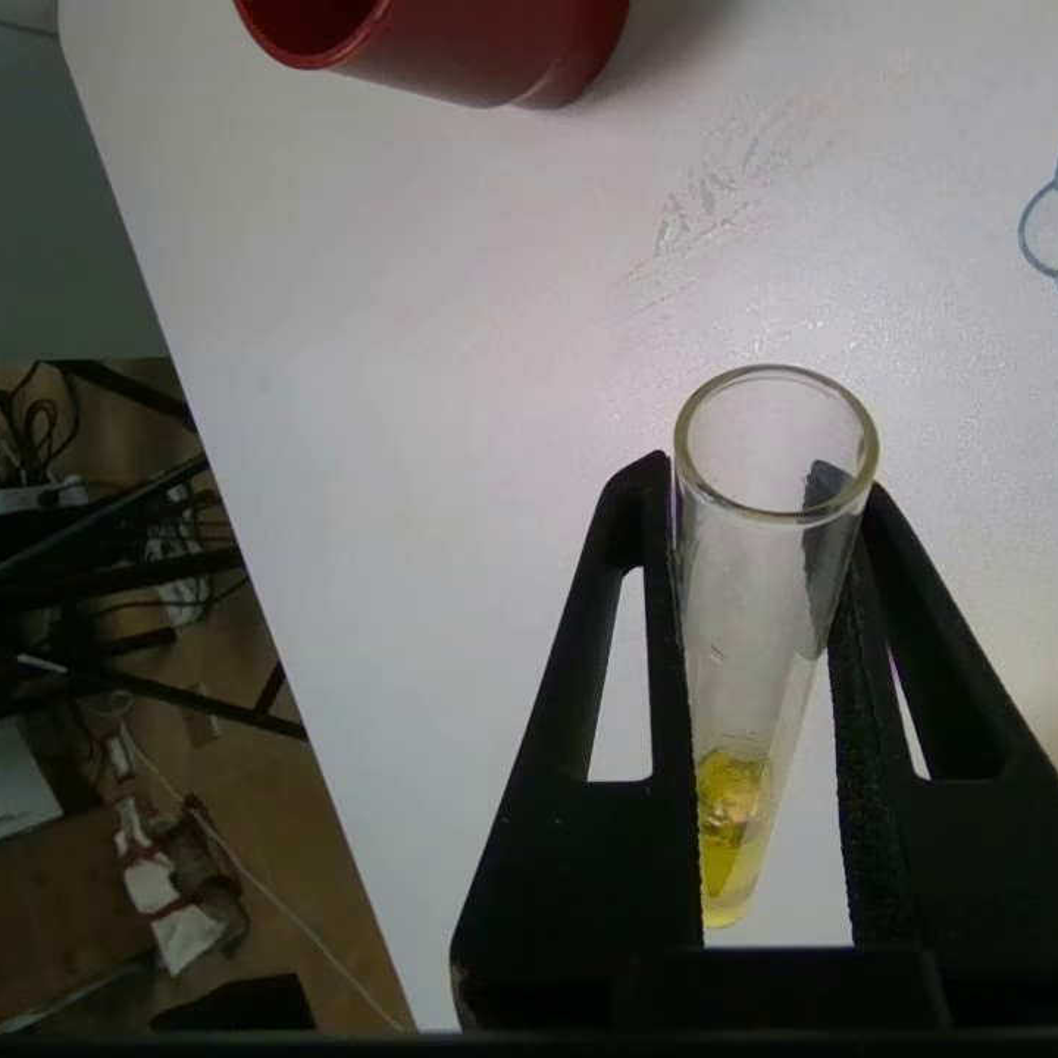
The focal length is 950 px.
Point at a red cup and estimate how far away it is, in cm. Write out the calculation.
Position in the image: (476, 53)
Edges: (269, 54), (610, 54)
Apparent size = 610 - 269 = 341 px
Real size ≈ 10.0 cm
Distance = focal length · real size / apparent size = 950 · 10.0 / 341 = 27.9 cm
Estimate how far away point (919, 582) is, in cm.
10.4
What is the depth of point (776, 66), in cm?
27.0
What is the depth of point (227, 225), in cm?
42.9
